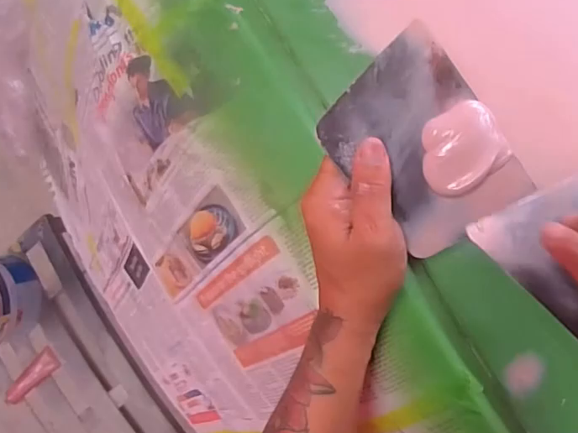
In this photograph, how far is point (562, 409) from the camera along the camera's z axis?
1.174 feet

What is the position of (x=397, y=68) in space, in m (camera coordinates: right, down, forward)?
(0.061, -0.090, 0.298)

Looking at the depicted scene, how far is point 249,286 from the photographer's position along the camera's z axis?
1.475ft

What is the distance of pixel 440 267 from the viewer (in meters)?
0.37

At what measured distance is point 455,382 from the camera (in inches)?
14.35

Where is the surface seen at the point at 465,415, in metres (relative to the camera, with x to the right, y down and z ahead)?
(0.133, 0.156, 0.366)

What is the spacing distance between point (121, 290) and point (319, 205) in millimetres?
566

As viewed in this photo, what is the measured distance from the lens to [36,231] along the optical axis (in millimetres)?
1018

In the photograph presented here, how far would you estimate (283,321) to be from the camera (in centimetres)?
43.5

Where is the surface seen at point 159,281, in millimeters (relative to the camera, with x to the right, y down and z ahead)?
(-157, 72, 606)

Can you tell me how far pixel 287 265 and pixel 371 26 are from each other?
199 millimetres

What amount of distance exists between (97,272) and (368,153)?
672 mm

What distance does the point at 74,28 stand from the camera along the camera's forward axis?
53.9 cm

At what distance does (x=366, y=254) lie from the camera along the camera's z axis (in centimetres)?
29.9

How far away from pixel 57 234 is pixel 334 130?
2.902ft

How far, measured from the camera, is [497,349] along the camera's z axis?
366 millimetres

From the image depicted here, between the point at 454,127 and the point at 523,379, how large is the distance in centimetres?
20.9

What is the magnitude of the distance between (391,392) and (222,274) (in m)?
0.19
